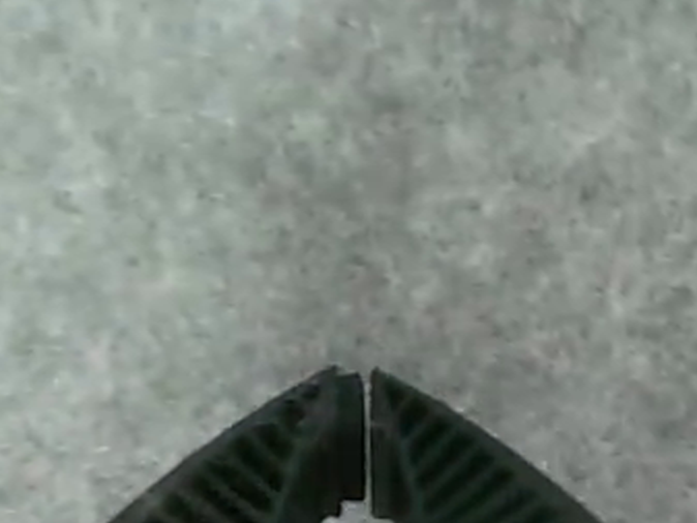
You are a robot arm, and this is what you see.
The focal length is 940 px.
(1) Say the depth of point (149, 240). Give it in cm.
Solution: It's about 12.6 centimetres away.
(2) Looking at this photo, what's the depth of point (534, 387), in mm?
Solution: Estimated at 125 millimetres.
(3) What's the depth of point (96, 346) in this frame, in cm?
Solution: It's about 12.8 centimetres away.
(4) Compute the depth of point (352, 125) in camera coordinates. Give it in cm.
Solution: It's 12.2 centimetres away.
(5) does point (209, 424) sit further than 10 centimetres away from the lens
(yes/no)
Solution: yes
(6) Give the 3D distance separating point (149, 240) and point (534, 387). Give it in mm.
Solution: The distance is about 55 millimetres.
